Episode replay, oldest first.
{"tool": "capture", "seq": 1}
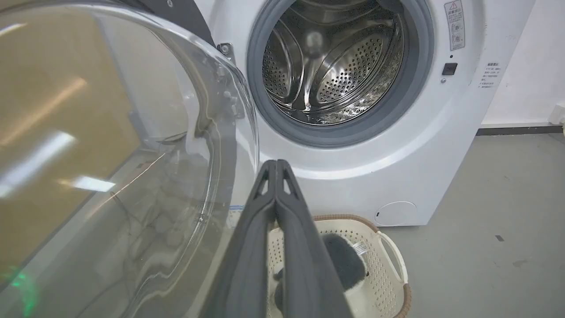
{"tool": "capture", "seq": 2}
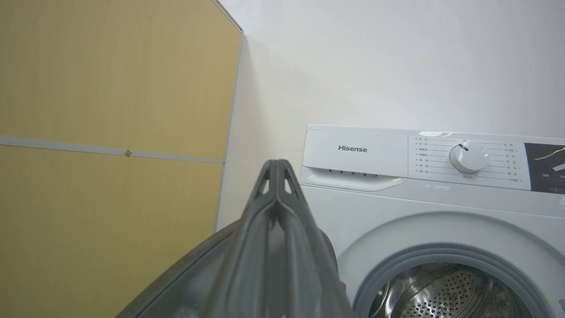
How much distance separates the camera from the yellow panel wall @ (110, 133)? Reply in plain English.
Approximately 54.6 centimeters.

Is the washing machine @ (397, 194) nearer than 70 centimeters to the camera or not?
Yep

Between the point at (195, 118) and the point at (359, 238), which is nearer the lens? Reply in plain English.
The point at (359, 238) is in front.

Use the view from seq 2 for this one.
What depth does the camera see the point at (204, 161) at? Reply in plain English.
Approximately 91.9 centimeters.

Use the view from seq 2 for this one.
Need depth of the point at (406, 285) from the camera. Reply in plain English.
Estimated at 69.9 centimeters.

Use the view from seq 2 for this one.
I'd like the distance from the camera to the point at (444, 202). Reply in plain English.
Approximately 36.6 centimeters.

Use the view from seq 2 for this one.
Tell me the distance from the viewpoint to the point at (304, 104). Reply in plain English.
Roughly 95.9 centimeters from the viewpoint.

